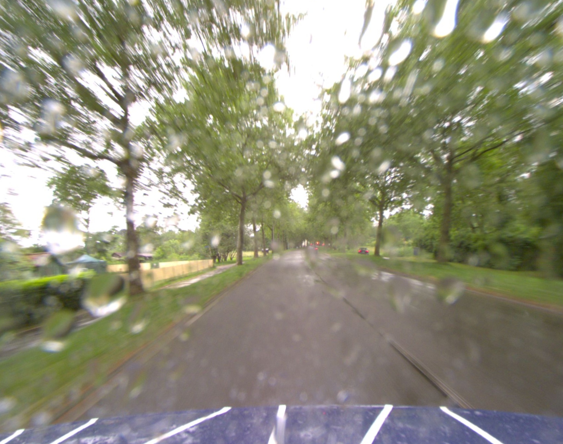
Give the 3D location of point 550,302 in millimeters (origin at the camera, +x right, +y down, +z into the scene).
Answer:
(5936, 1788, 6788)

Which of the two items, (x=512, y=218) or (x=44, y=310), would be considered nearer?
(x=44, y=310)

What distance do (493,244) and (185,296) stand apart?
27977mm

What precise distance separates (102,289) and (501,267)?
30.4 m

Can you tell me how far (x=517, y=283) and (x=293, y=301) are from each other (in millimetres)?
6891

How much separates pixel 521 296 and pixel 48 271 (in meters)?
32.6

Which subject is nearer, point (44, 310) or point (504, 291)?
point (504, 291)

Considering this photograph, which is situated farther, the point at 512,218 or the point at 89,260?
the point at 89,260

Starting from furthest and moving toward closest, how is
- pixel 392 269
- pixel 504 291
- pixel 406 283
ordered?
1. pixel 392 269
2. pixel 406 283
3. pixel 504 291

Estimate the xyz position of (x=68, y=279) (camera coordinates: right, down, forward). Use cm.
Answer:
(-1048, 284, 1532)

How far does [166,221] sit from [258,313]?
8.48 metres

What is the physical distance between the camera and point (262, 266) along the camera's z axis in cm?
2503

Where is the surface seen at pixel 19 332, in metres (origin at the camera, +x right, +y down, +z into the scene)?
(-9.99, 4.22, 11.70)

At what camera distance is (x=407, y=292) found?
971 cm

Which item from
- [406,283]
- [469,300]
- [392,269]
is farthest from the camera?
[392,269]

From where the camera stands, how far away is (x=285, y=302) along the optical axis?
28.7 feet

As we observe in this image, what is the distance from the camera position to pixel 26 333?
1145cm

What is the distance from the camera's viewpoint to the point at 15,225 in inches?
1099

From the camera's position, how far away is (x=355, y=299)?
889cm

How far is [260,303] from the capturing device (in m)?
9.07

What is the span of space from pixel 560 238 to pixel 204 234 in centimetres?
4655

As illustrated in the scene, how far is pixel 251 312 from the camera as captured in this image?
780 cm

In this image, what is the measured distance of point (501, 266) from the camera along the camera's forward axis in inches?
1040
